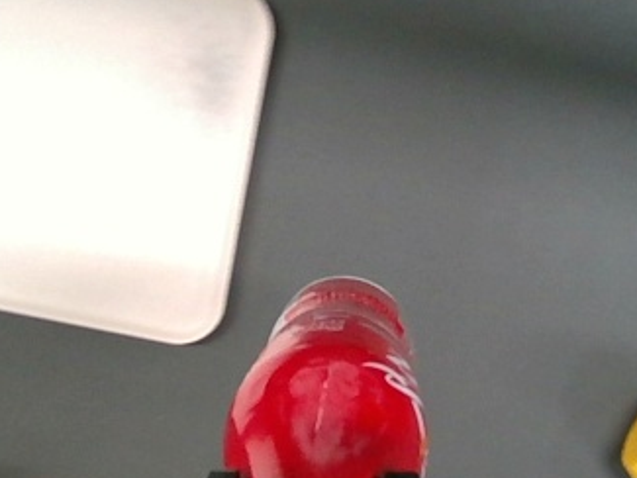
depth to the surface at (81, 271): 0.577 m
the surface at (53, 455) depth: 0.598 m
the coke bottle near (324, 422) to the surface at (316, 402) straight line: 0.006 m
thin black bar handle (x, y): not visible
